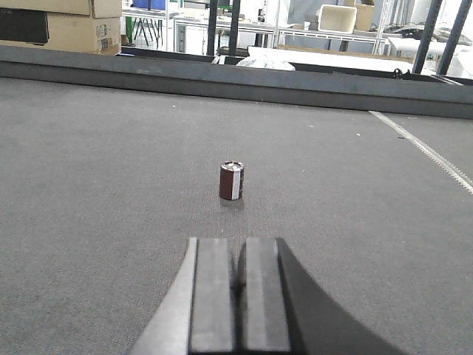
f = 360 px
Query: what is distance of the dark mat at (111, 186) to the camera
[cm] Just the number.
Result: 46.9
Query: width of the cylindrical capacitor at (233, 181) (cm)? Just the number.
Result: 2.8
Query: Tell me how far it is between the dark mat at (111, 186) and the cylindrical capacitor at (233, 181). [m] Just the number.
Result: 0.157
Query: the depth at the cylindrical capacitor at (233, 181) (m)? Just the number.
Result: 0.446
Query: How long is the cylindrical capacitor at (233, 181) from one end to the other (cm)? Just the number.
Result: 4.8
